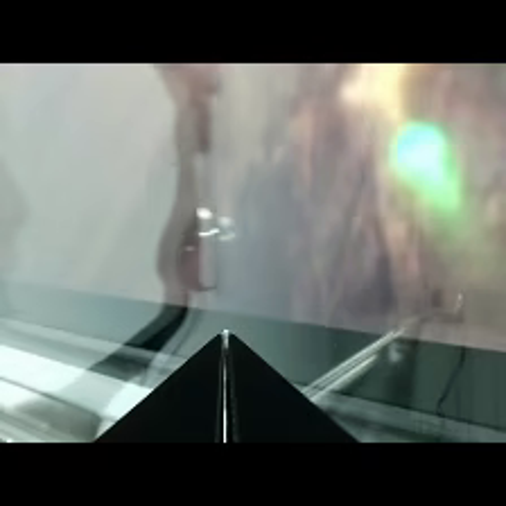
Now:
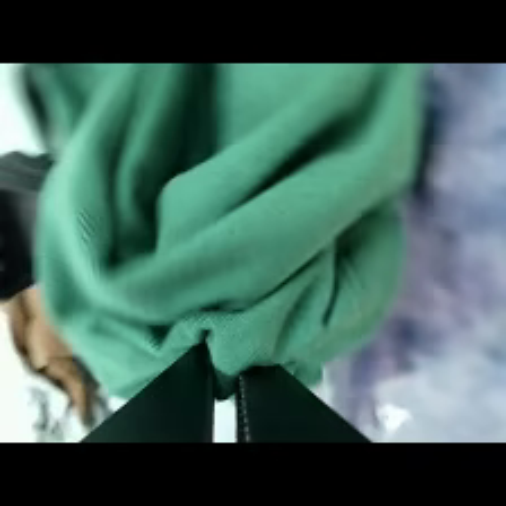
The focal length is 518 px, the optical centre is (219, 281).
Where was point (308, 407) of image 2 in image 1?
on the gripper
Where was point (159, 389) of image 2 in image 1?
on the gripper
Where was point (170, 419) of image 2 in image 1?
on the gripper
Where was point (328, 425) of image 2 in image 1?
on the gripper
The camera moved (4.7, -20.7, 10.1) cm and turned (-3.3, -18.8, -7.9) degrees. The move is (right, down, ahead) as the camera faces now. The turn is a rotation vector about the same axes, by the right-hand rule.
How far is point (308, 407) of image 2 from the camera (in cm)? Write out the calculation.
Match in image 1: it moves with the camera, so can't triangulate
Depth by eye ≈ 13.8 cm
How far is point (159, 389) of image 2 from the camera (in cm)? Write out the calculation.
Match in image 1: it moves with the camera, so can't triangulate
Depth by eye ≈ 14.5 cm
